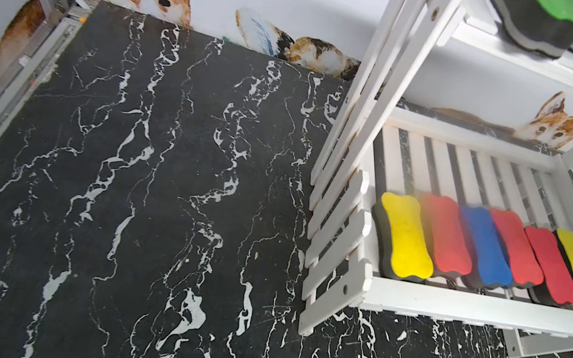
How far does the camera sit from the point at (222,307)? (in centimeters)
32.3 cm
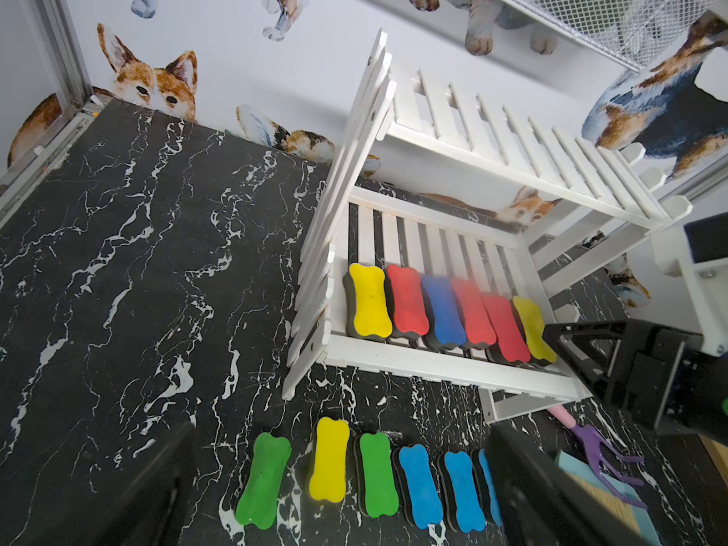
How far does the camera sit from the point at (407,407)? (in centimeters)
40.9 cm
